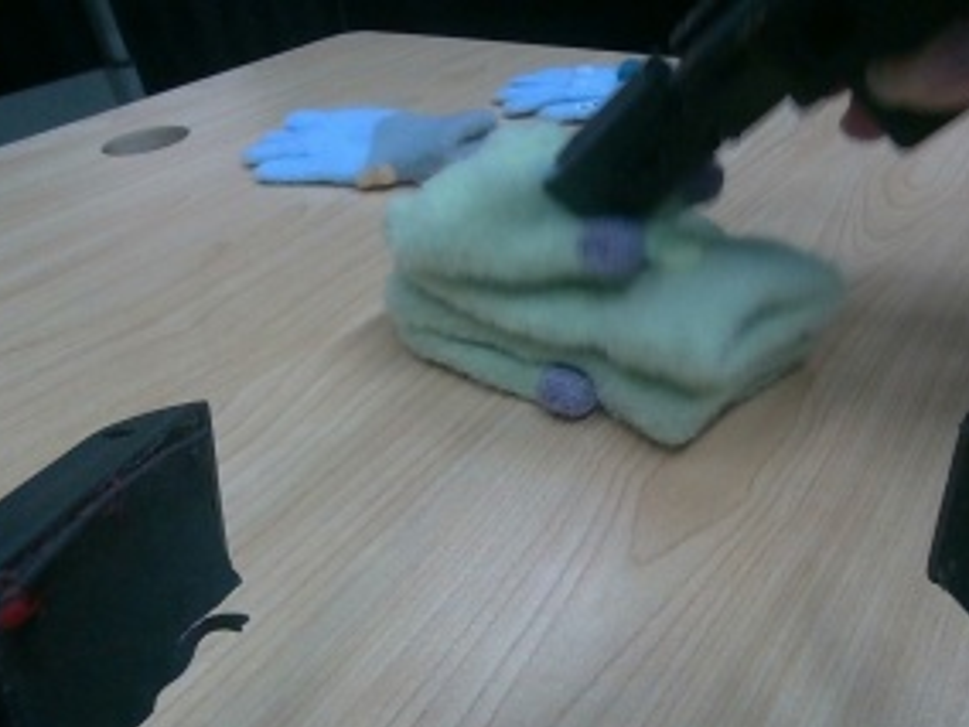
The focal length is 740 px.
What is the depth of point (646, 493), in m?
0.179
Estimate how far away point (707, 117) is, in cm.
15.5
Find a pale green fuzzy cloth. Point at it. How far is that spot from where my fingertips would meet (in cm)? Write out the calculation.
Where the fingertips would meet: at (571, 459), depth: about 11.4 cm
Pale green fuzzy cloth: at (680, 336), depth: about 17.8 cm
Ahead = object depth - fingertip depth = 17.8 - 11.4 = 6.4 cm
Right of the fingertips: about 3.2 cm
Down from the fingertips: about -2.5 cm
Total distance = sqrt(ahead^2 + right^2 + down^2) = sqrt(6.4^2 + 3.2^2 + (-2.5)^2) = 7.6 cm
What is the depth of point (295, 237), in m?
0.307
